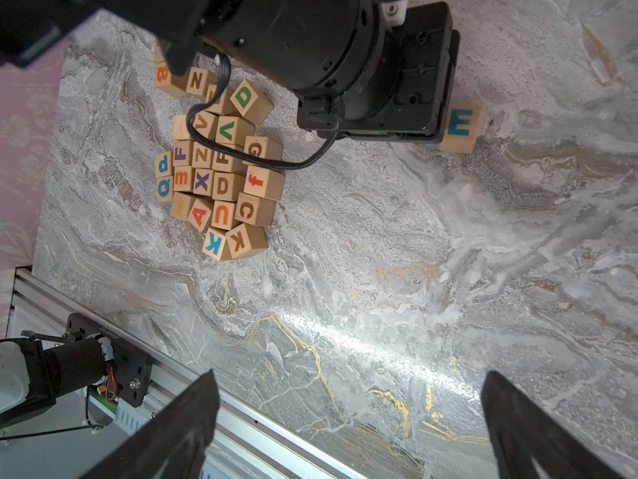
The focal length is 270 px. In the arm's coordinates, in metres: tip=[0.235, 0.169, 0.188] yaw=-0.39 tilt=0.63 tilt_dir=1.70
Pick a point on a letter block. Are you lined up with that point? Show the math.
Letter block: at (254, 105)
Where the gripper would land if it went straight down: (409, 304)
Error right in the image: about -0.166 m
Error up in the image: about 0.201 m
Image right, in the arm's axes = (cos(yaw), sin(yaw)) = (cos(-0.39), sin(-0.39)) = (0.925, -0.380)
Image up, in the arm's axes = (-sin(yaw), cos(yaw)) = (0.380, 0.925)
Move = error right * image right + error up * image up = -0.166 * (0.925, -0.380) + 0.201 * (0.380, 0.925) = (-0.077, 0.249) m
New position = tip + move = (0.235, 0.169) + (-0.077, 0.249) = (0.158, 0.418) m
Distance to move = sqrt((-0.077)^2 + 0.249^2) = 0.261 m
Lined up (within 0.02 m)? 0.261 >= 0.02, so no
